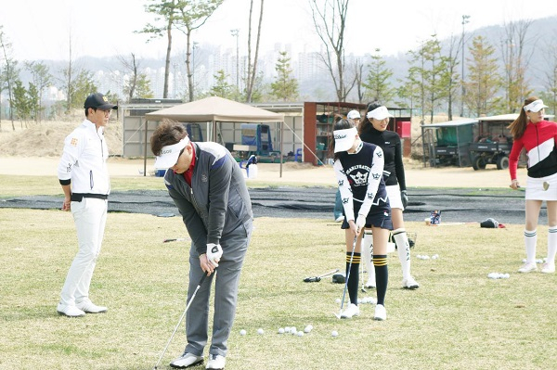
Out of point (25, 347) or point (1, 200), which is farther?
point (1, 200)

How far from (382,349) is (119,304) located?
2794 mm

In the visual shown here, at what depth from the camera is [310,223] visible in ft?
51.0

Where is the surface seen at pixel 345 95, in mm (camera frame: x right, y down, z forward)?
(4862, -6505, 57125)

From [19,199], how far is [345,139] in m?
14.4

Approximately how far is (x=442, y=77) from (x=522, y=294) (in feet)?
171

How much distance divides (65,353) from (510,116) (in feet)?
120

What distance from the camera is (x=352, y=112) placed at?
419 inches

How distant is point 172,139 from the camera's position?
16.0 ft

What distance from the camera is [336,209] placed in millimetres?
14406

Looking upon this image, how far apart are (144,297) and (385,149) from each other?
9.36 feet

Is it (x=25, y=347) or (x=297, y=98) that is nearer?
(x=25, y=347)

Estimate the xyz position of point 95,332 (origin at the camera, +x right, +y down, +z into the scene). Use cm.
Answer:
(-149, 120, 641)

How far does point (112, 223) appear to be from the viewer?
1509cm

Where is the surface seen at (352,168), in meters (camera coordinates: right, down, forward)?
(0.65, -0.15, 6.92)

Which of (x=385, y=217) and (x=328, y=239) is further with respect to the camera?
(x=328, y=239)

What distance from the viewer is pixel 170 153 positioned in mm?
4867

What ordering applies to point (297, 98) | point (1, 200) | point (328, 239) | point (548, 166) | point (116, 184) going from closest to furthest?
point (548, 166)
point (328, 239)
point (1, 200)
point (116, 184)
point (297, 98)

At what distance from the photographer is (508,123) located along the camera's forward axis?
40.1m

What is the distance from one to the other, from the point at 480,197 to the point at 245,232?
17234 millimetres

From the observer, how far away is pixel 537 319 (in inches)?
274

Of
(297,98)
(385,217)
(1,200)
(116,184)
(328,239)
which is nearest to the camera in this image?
(385,217)

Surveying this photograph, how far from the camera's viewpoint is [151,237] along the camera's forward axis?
12.9 metres
